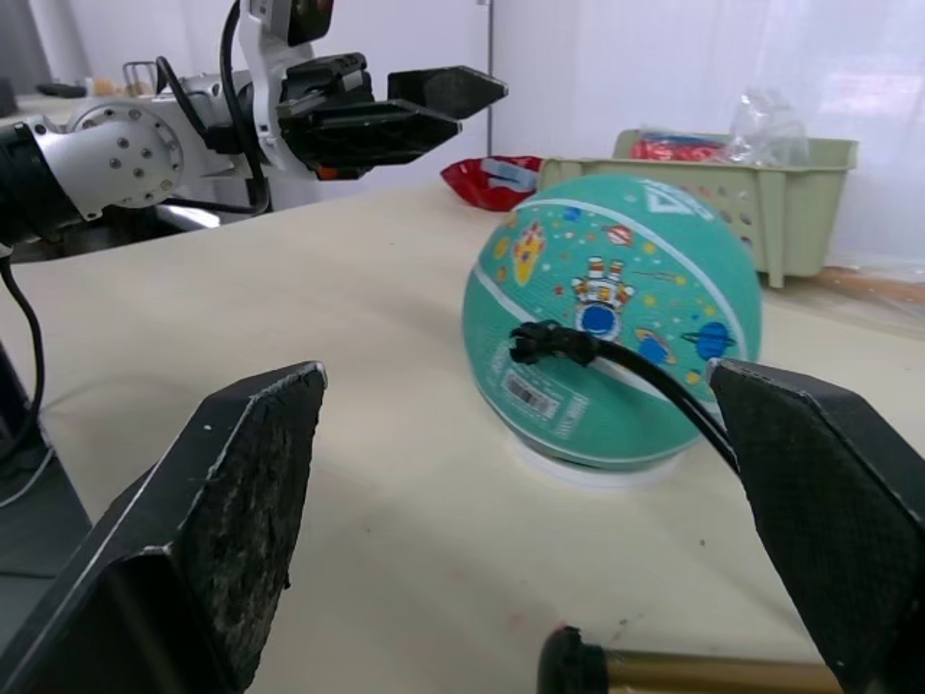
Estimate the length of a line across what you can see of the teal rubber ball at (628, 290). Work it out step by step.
Physical span ≈ 16.2 cm
Edges: (521, 436), (695, 200)
Span in pixels = √((695 - 521)² + (436 - 200)²) = 293 px
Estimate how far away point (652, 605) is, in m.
0.264
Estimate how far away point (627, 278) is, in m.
0.269
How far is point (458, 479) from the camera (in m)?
0.344
